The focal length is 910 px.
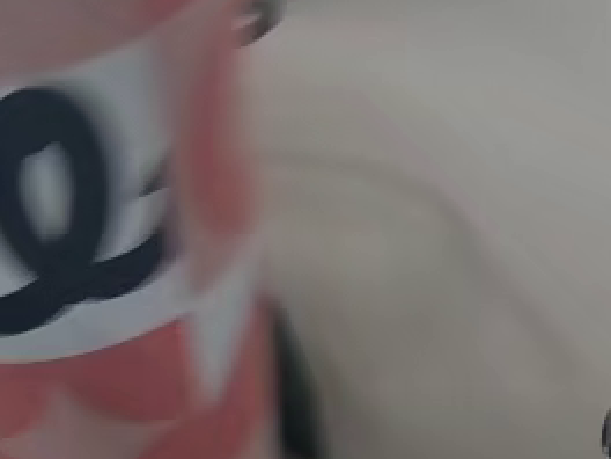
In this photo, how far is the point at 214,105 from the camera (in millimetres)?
121

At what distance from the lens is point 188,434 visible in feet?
0.467

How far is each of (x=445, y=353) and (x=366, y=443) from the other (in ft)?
0.124

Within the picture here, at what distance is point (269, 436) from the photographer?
0.171 m

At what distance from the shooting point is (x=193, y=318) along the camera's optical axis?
0.133 metres

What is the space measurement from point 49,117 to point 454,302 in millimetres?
164

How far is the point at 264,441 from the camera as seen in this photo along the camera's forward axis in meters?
0.166

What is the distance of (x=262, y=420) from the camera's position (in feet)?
0.534

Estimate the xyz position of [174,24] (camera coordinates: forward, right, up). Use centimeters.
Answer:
(11.0, -1.6, 2.4)

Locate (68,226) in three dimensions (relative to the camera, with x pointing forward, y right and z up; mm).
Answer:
(113, -30, 0)

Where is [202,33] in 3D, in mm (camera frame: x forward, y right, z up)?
(115, -13, 24)

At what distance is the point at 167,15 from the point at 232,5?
1.4 centimetres

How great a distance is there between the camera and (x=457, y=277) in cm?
25.9

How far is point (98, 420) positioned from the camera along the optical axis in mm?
132

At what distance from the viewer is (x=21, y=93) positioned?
103 mm

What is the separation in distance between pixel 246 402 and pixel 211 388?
0.041 feet
